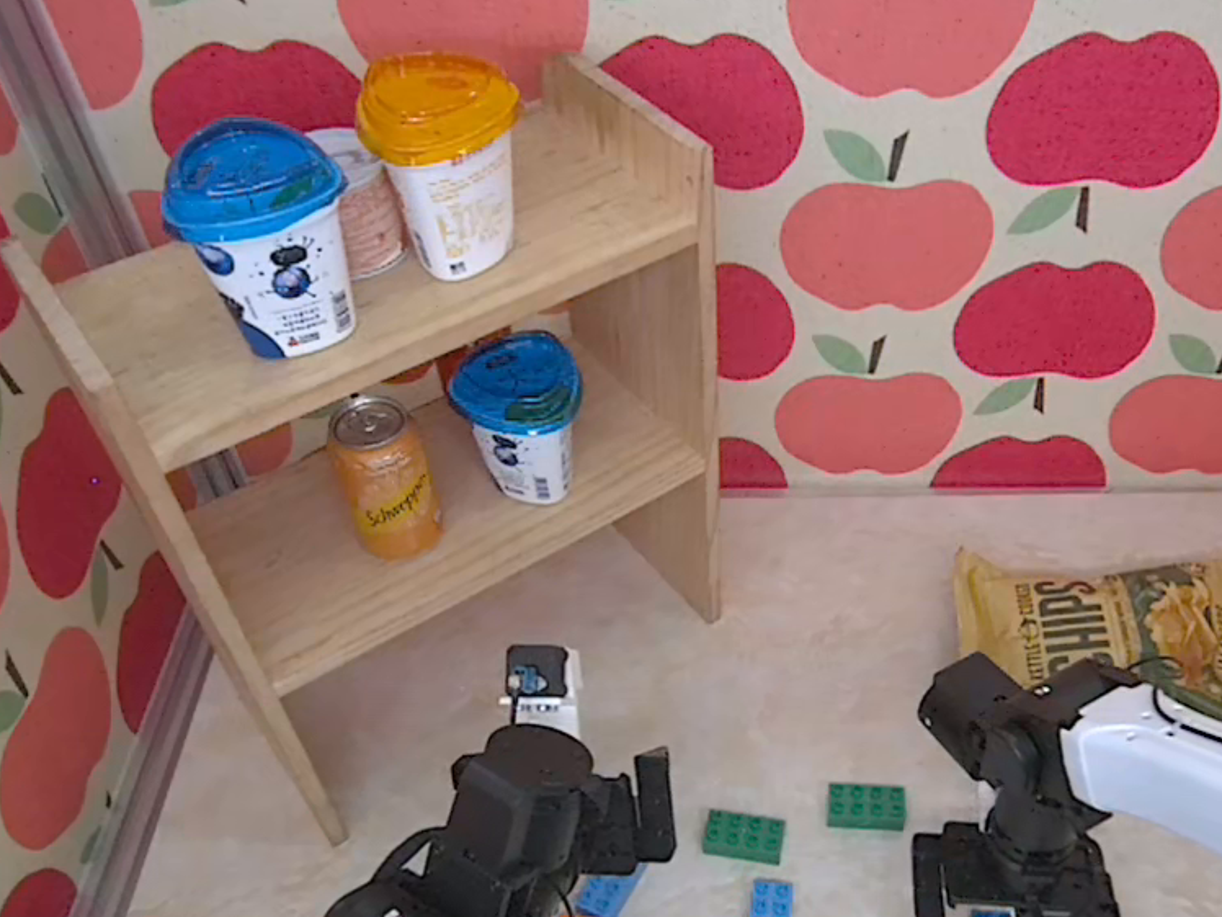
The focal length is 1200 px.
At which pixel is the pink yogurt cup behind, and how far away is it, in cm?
(383, 250), 76.0 cm
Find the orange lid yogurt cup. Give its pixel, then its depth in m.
(459, 218), 0.722 m
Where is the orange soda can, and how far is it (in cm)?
(383, 468), 81.8 cm
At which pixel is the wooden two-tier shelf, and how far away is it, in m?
(616, 272), 0.792 m
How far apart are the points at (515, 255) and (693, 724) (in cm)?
45.0
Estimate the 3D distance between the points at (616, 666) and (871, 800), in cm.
27.6
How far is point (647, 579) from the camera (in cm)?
117.0
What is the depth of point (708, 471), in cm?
97.9
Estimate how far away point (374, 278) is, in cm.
76.5
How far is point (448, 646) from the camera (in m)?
1.113
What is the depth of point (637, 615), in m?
1.143
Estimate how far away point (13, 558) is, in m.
0.908
